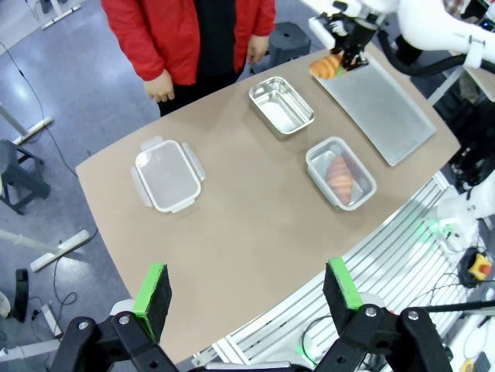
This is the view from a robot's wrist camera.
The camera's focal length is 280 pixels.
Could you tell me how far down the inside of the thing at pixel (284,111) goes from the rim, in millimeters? 51 mm
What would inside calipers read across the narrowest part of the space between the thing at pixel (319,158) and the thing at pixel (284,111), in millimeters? 62 mm
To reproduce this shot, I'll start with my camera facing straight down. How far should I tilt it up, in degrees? 21°
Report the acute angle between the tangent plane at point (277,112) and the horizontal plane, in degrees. 0°
